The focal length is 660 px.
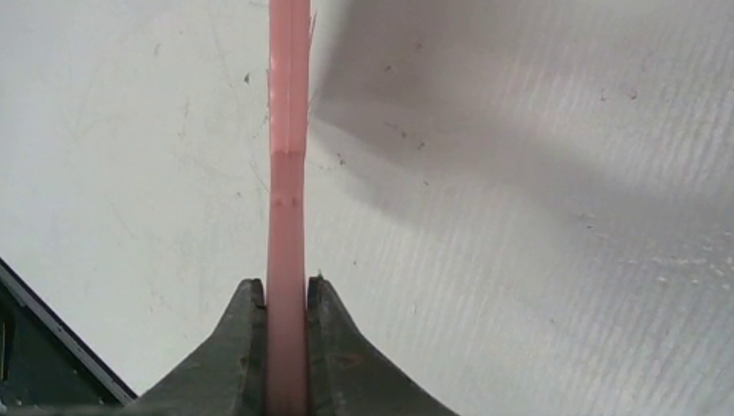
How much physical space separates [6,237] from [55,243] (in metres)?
0.087

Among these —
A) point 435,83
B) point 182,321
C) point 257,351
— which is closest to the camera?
point 257,351

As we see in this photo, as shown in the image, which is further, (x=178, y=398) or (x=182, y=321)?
(x=182, y=321)

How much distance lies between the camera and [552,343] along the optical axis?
0.821 ft

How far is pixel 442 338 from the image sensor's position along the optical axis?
0.916ft

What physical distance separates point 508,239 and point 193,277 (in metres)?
0.198

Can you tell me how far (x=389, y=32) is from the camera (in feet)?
0.906

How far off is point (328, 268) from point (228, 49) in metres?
0.124

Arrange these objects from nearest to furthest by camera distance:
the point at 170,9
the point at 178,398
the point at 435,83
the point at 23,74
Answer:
the point at 178,398 < the point at 435,83 < the point at 170,9 < the point at 23,74

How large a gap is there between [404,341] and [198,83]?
17.7cm

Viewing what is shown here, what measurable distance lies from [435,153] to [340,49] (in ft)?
0.216

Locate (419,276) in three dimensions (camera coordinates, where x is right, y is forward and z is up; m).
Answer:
(0.021, 0.282, -0.029)

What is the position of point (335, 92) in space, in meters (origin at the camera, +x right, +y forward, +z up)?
(-0.015, 0.297, 0.052)

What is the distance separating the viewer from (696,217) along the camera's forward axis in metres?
0.217

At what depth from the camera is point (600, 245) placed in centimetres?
23.6

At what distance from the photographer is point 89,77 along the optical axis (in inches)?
16.46

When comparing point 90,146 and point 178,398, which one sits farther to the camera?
point 90,146

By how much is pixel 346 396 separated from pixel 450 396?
0.208 metres

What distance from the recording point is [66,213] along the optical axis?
460 millimetres

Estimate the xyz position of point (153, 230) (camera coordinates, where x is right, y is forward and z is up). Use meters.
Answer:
(-0.132, 0.395, -0.014)

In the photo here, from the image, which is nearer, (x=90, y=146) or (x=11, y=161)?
(x=90, y=146)

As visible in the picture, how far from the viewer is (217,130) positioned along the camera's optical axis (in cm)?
34.8

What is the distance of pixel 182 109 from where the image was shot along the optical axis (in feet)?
1.193
